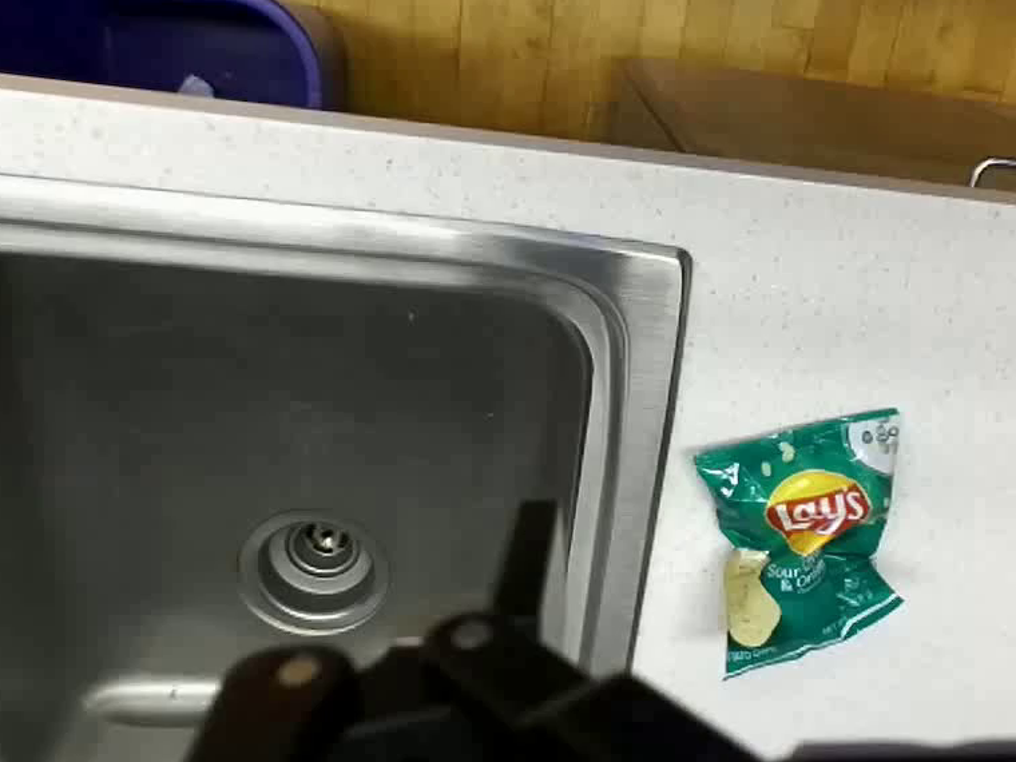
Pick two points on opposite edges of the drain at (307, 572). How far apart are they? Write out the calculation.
True size ≈ 10.9 cm
Edge pixels: (241, 572), (387, 572)
Apparent size = 387 − 241 = 146 px
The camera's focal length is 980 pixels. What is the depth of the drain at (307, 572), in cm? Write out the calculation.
Distance = focal length × true size / apparent size = 980 × 10.9 / 146 = 73.2 cm
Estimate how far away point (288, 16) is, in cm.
91.0
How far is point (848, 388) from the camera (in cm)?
58.2
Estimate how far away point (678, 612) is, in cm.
64.5
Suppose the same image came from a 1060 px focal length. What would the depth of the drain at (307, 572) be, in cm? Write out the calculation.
Distance = focal length × true size / apparent size = 1060 × 10.9 / 146 = 79.1 cm
